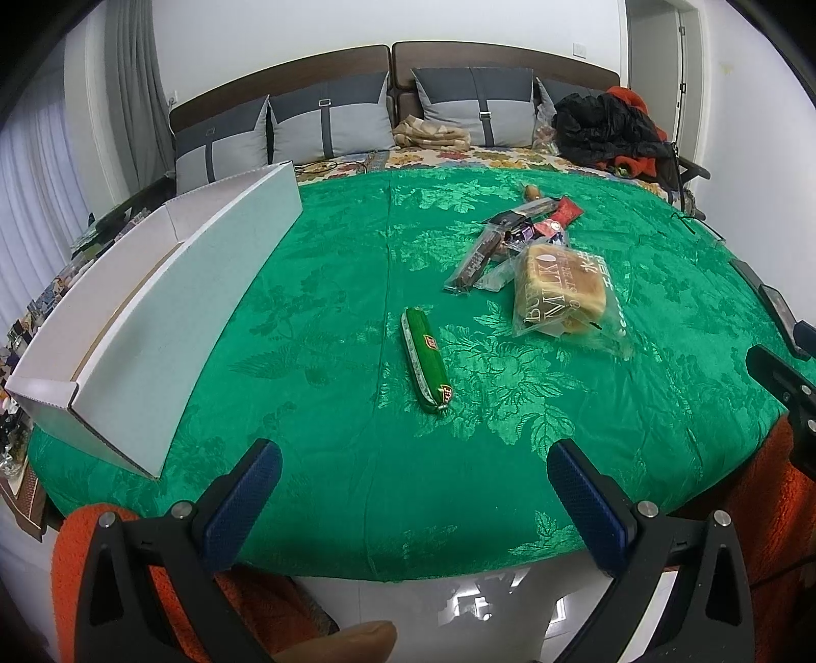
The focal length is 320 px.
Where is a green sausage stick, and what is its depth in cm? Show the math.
Pixel: (428, 359)
Endpoints: (409, 365), (440, 354)
Size in pixels = √((440 - 409)² + (365 - 354)²) = 33 px
Physical size ≈ 2.4 cm
Distance = focal length · physical size / size in pixels = 320 · 2.4 / 33 = 23.3 cm
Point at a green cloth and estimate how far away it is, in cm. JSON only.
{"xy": [331, 316], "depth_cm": 29.9}
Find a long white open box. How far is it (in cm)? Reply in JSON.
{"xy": [153, 316], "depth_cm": 18.9}
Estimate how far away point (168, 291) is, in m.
0.206
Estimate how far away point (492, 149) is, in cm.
119.3
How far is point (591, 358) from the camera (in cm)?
23.6
